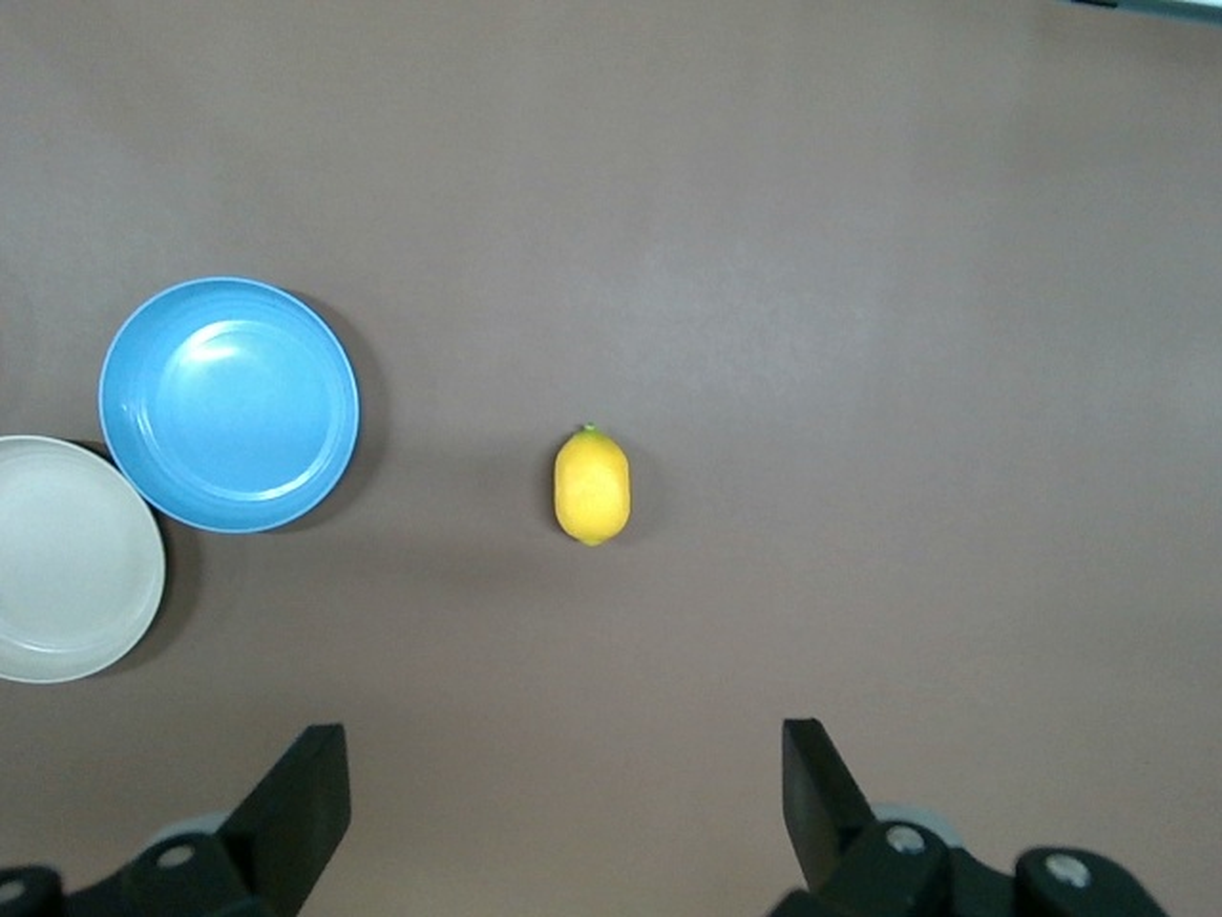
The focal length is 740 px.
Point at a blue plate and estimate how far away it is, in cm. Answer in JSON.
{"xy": [231, 402], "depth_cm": 58.4}
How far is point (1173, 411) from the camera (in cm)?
61.4
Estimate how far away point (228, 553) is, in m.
0.602
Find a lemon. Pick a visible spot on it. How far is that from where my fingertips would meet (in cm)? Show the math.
Where the fingertips would meet: at (566, 730), depth ~ 16.4 cm
Lemon: at (594, 484), depth ~ 54.4 cm
Forward = object depth - fingertip depth = 54.4 - 16.4 = 38.0 cm
Right of the fingertips ~ -0.4 cm
Down from the fingertips ~ -4.3 cm
Distance = sqrt(forward**2 + right**2 + down**2) = sqrt(38.0**2 + (-0.4)**2 + (-4.3)**2) = 38.2 cm
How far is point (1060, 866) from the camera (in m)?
0.096
